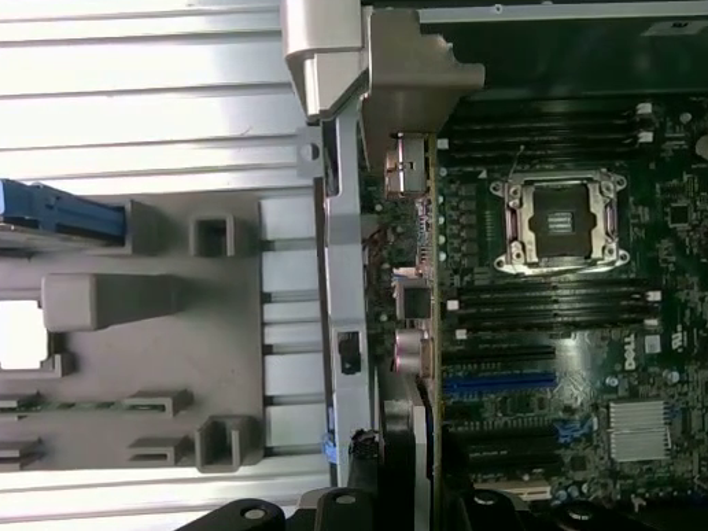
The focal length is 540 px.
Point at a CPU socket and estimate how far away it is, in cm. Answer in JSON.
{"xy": [561, 213], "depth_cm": 39.8}
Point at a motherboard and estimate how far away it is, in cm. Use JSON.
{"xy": [557, 288], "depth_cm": 40.1}
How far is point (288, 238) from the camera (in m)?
0.415
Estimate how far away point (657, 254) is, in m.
0.405
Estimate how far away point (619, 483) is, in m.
0.410
